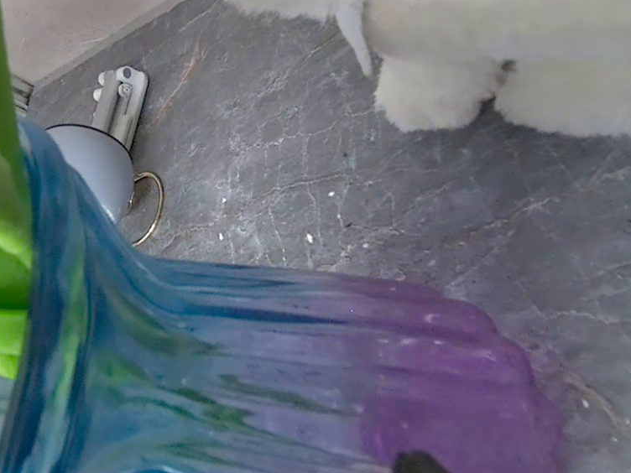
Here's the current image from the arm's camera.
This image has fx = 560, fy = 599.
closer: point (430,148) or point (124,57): point (430,148)
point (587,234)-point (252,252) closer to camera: point (587,234)
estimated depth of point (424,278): 293 mm
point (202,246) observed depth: 390 mm
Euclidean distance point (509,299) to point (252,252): 149 mm
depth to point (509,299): 270 mm
